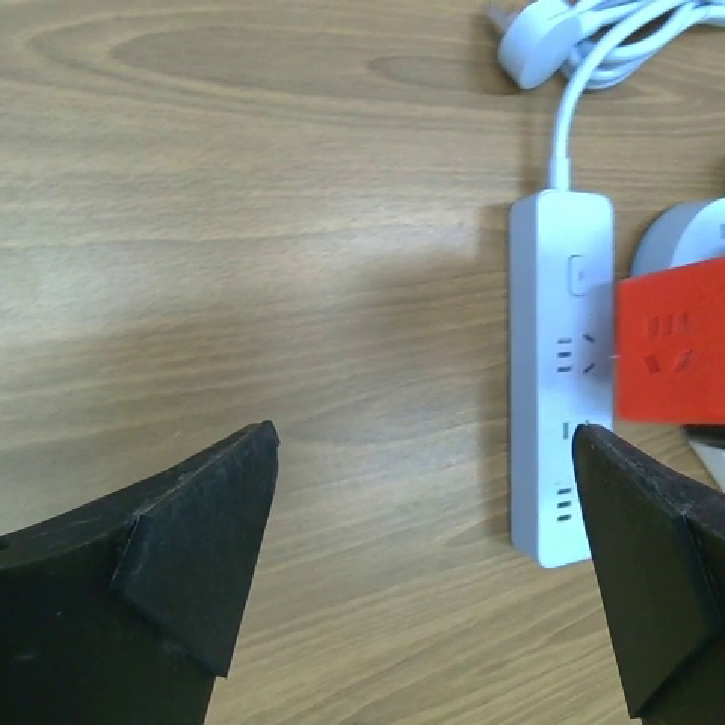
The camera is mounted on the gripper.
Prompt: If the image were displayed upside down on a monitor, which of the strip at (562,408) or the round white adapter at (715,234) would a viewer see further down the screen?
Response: the round white adapter

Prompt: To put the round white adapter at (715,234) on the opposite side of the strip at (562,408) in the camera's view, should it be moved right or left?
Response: left

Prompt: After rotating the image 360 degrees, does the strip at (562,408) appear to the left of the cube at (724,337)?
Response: yes

